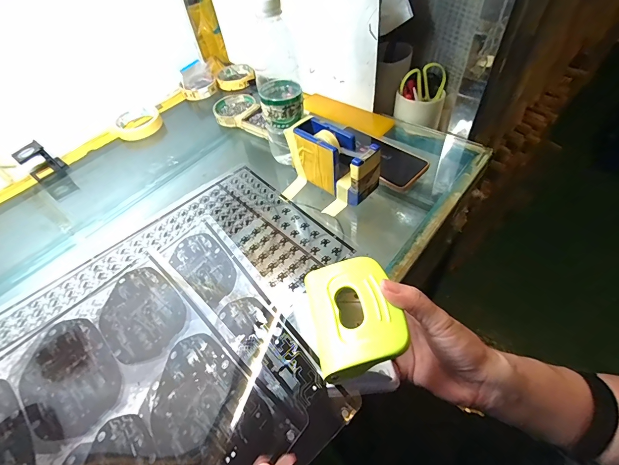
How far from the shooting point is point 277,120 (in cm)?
46.1

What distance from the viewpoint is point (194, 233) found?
17.31 inches

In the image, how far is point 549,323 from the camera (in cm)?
126.6

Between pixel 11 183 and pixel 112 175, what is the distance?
6.78 inches

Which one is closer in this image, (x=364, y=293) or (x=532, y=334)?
(x=364, y=293)

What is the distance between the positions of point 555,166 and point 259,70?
1.11m

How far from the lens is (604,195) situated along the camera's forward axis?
120.7cm

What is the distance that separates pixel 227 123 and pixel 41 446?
1.754 ft

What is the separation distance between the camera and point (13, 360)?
360 mm

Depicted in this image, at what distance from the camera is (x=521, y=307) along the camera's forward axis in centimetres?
128.6

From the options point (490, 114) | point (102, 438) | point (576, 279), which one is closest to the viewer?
point (102, 438)

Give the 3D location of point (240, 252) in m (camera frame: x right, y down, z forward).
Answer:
(-0.090, 0.026, 0.422)

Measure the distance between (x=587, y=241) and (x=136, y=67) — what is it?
62.78 inches

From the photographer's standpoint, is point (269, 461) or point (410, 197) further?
point (410, 197)

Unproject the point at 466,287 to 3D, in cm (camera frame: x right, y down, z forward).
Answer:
(63.3, 22.0, 128.7)

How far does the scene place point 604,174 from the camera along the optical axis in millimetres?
1219

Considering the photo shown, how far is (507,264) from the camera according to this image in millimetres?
1337

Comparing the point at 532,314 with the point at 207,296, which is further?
the point at 532,314

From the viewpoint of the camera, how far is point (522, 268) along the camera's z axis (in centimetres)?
132.5

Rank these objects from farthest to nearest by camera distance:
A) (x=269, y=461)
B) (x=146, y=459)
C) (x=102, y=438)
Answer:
(x=102, y=438)
(x=146, y=459)
(x=269, y=461)

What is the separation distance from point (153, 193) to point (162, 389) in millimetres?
614

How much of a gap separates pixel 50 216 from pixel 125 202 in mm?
156

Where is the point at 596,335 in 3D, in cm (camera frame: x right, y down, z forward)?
(107.3, 38.4, 119.5)
